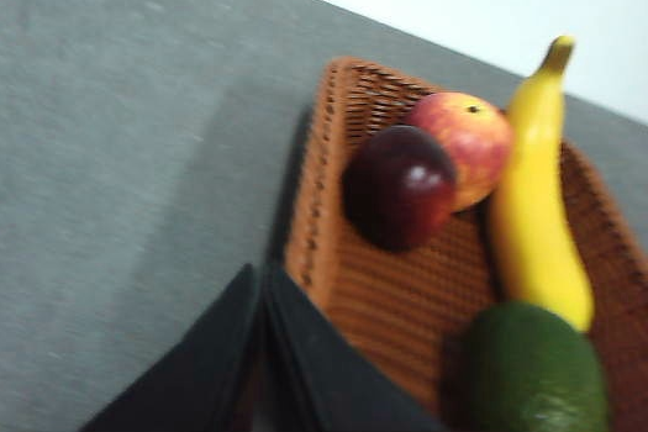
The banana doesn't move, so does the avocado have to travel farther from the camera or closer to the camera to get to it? Farther
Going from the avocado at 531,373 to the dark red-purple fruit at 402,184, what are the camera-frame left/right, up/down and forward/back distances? Left 2.8 cm, up 6.6 cm and forward 8.1 cm
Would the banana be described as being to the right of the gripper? Yes
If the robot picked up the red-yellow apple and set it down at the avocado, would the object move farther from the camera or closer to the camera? Closer
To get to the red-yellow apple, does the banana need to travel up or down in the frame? Up
